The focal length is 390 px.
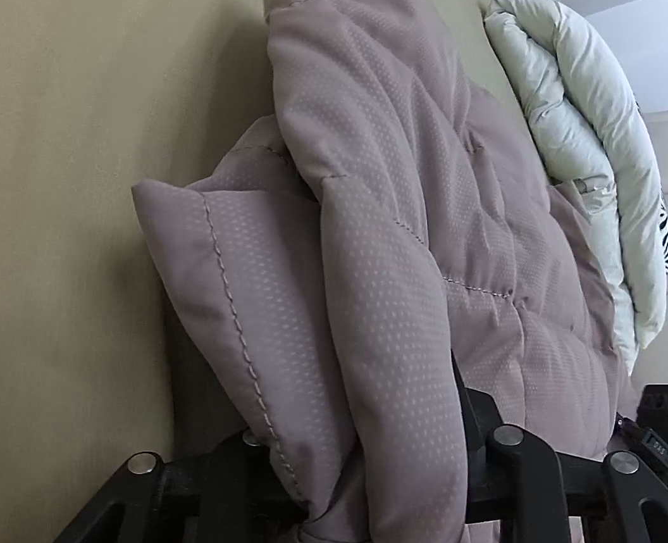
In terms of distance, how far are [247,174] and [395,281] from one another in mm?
46

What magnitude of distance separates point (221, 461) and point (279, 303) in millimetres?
35

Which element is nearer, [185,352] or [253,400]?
[253,400]

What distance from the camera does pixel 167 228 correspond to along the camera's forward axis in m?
0.074

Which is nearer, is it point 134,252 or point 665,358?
point 134,252

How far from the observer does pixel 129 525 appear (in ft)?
0.184

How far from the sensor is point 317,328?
0.264 feet

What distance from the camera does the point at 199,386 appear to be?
11.0cm

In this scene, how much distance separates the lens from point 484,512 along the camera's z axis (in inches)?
2.50

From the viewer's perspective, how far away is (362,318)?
0.074m

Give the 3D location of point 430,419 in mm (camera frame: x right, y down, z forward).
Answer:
(18, 28, 69)

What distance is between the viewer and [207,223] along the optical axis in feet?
0.254

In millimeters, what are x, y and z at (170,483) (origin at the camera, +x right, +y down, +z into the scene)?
(-36, 44, 68)

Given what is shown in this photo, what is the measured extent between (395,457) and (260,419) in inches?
1.05

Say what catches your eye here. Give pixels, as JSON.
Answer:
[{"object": "folded pale green duvet", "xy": [579, 140]}, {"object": "puffy mauve quilted jacket", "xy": [396, 210]}, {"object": "wide bed", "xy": [35, 121]}]

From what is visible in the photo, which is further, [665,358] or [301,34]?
[665,358]

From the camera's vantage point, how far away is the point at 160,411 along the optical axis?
10.1 cm

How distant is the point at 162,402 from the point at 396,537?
7.4 cm
